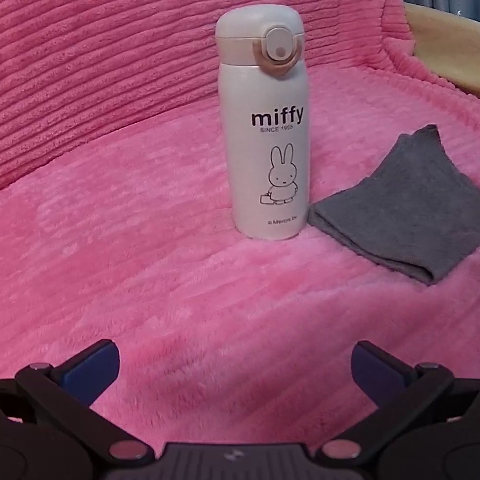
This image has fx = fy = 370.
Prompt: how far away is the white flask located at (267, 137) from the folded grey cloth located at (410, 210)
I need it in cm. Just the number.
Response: 15.6

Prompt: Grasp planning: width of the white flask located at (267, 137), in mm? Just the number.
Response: 64

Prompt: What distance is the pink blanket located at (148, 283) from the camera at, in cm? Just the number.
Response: 29.3

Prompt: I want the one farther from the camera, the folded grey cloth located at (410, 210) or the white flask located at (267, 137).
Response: folded grey cloth

